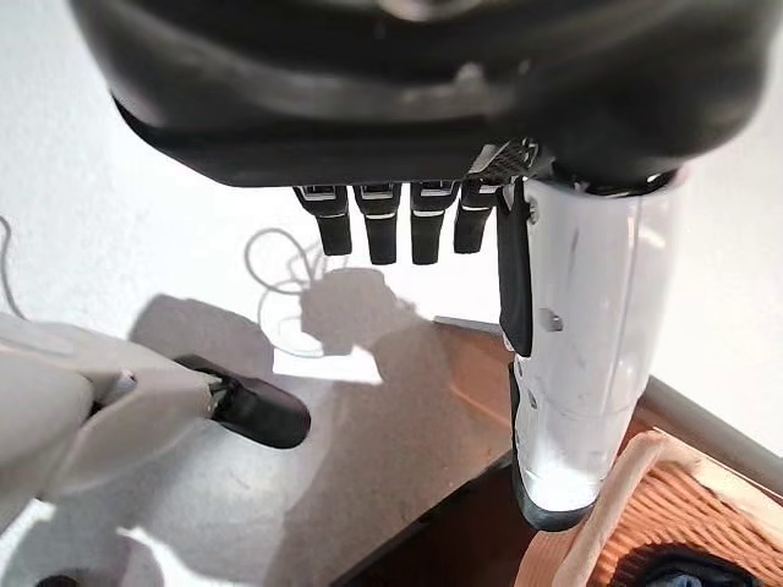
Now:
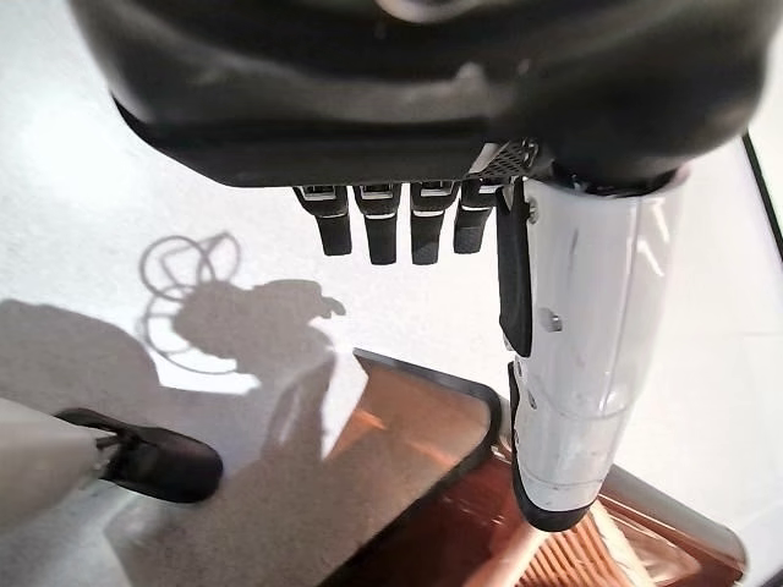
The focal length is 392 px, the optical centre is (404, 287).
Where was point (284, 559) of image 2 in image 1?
[366, 510]
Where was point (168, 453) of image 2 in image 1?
[263, 401]
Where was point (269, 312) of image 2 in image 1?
[353, 275]
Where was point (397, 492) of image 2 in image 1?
[476, 459]
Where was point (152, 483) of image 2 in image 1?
[250, 427]
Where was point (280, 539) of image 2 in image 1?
[363, 491]
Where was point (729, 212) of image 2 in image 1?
out of view
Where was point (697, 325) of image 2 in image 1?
out of view
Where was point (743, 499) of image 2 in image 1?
out of view
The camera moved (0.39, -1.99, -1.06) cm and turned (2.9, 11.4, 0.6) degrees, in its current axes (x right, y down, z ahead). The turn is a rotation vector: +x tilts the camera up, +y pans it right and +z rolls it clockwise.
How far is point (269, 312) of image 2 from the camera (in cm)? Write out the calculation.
Match in image 1: (353, 275)
Lens distortion: small
Corrected for the turn = (353, 275) rotated by (-2.9, -11.4, -0.6) degrees = (270, 296)
Parallax in y = 296 - 312 = -16 px
Pixels from centre = 296 - 287 = 9 px
Depth = (focal length × move down - pixels from centre × move ahead) / parallax = (392 × (-1.99) - 9 × (-1.06)) / (-16) = (-780.08 - (-9.54)) / (-16) = -770.54 / (-16) = 48.2 cm
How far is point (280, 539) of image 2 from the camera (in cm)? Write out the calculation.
Match in image 1: (363, 491)
Lens distortion: small
Corrected for the turn = (363, 491) rotated by (-2.9, -11.4, -0.6) degrees = (281, 527)
Parallax in y = 527 - 539 = -12 px
Pixels from centre = 527 - 287 = 240 px
Depth = (focal length × move down - pixels from centre × move ahead) / parallax = (392 × (-1.99) - 240 × (-1.06)) / (-12) = (-780.08 - (-254.4)) / (-12) = -525.68 / (-12) = 43.8 cm
